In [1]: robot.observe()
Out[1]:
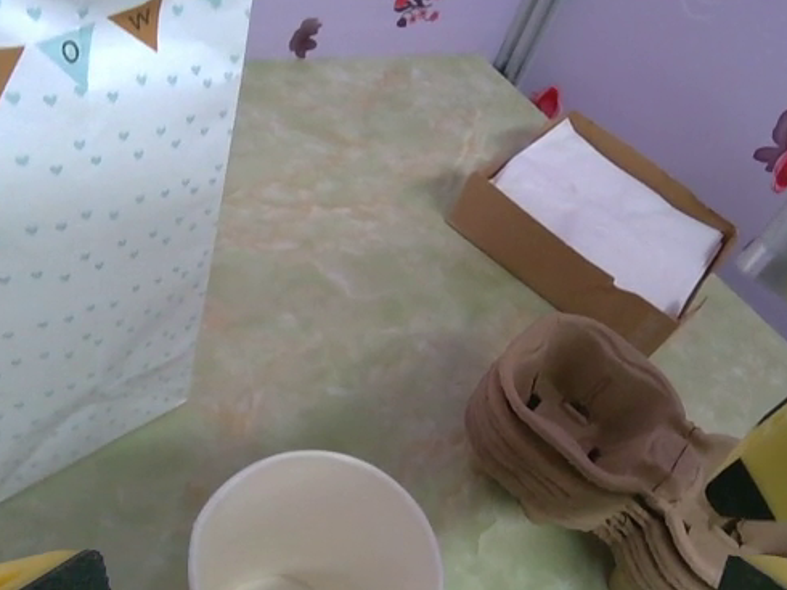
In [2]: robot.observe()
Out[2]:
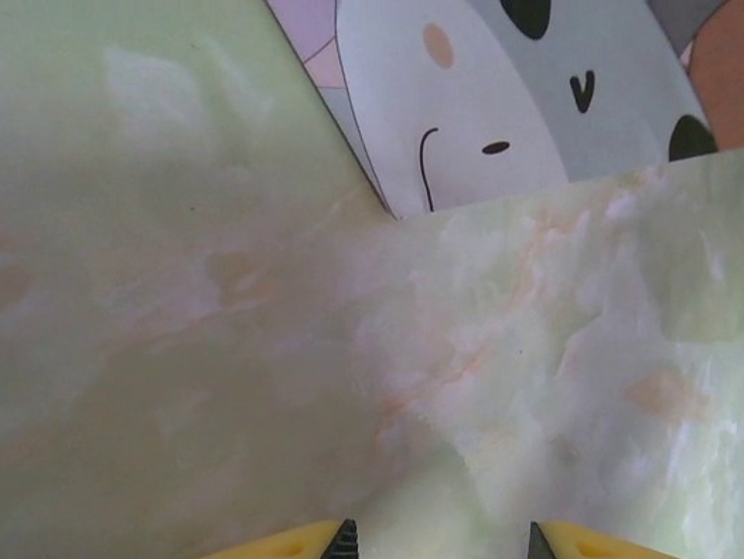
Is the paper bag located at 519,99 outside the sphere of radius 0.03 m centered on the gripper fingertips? yes
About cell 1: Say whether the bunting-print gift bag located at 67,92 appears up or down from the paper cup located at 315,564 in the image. up
